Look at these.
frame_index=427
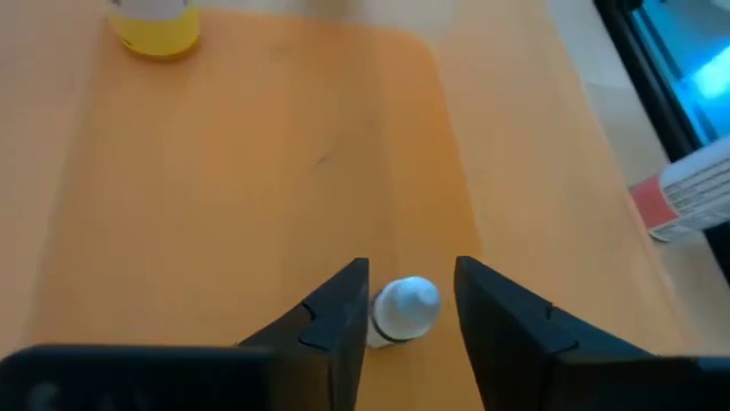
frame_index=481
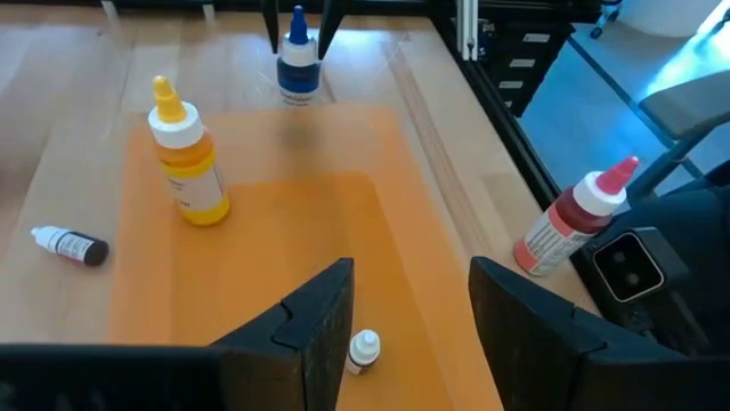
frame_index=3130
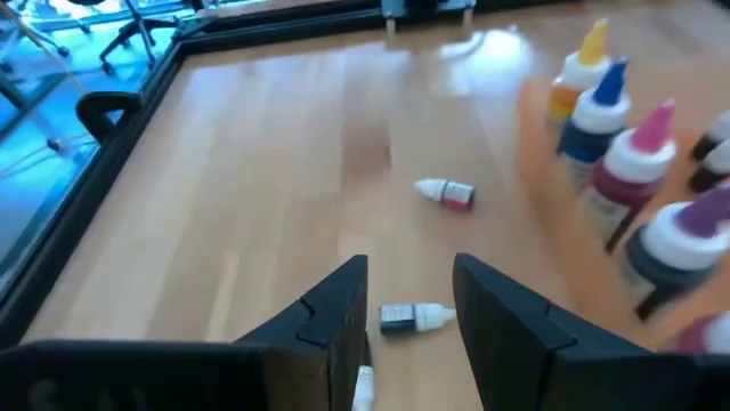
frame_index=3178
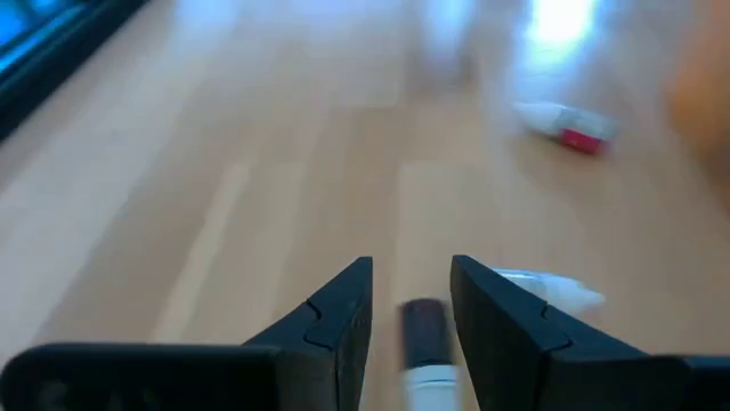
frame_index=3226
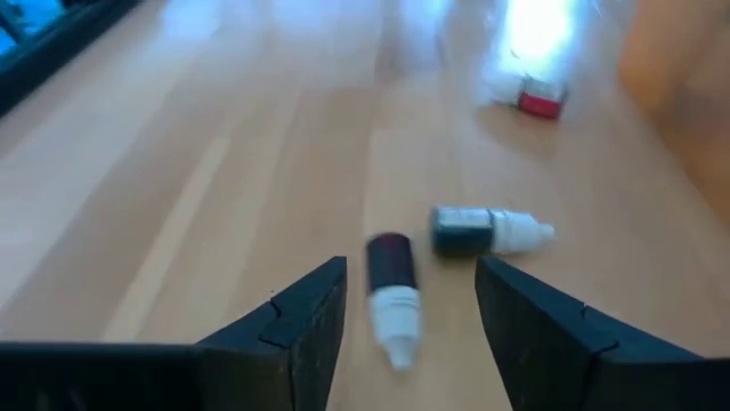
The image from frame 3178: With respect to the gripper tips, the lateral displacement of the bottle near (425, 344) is one centimetre right.
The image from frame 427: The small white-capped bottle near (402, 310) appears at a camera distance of ten centimetres.
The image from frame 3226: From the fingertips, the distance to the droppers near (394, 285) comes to two centimetres.
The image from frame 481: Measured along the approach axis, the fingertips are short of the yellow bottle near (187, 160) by thirteen centimetres.
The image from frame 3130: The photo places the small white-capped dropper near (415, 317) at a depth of twenty-three centimetres.
